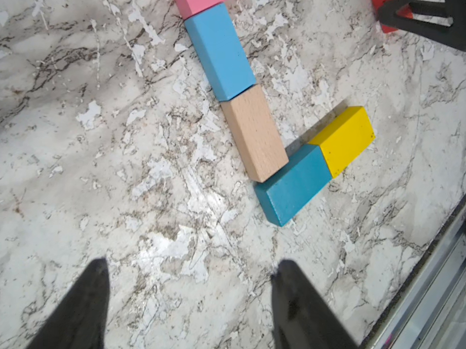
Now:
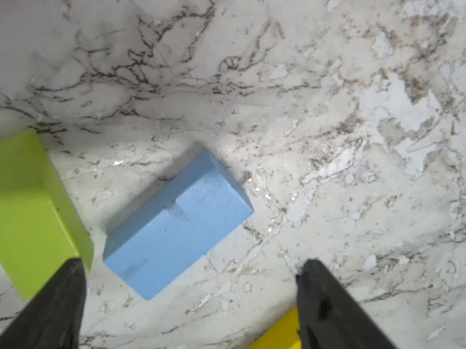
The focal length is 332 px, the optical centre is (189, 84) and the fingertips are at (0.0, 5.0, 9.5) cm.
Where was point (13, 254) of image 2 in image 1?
out of view
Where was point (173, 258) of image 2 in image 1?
out of view
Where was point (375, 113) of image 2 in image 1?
[154, 263]
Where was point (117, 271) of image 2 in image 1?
out of view
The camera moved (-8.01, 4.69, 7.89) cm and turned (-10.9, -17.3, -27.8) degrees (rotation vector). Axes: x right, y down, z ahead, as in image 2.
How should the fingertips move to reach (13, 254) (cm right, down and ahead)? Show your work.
Same point in image 1: out of view, so can't triangulate
Depth ≈ 13.2 cm
Right of the camera ≈ -7.0 cm
Down from the camera ≈ 6.3 cm
From the fingertips = (right, down, depth) − fingertips = (-7.0, 6.3, 13.2) − (0.0, 5.0, 9.5) = (-7.0, 1.3, 3.7) cm
Would closing now pinch that exact spot? no
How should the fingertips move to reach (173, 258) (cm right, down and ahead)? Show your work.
Same point in image 1: out of view, so can't triangulate
Depth ≈ 13.9 cm
Right of the camera ≈ -0.6 cm
Down from the camera ≈ 6.8 cm
From the fingertips = (right, down, depth) − fingertips = (-0.6, 6.8, 13.9) − (0.0, 5.0, 9.5) = (-0.6, 1.8, 4.4) cm
Would closing now pinch that exact spot? no
